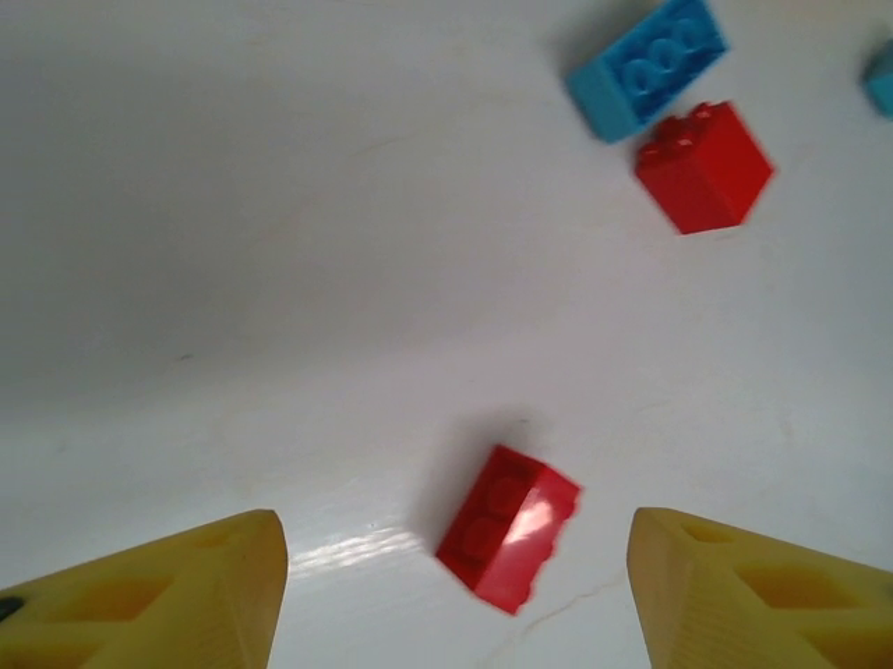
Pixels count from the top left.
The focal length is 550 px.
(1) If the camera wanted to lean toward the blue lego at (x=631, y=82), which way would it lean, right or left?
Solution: right
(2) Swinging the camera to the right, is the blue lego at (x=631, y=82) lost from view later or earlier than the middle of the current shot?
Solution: later
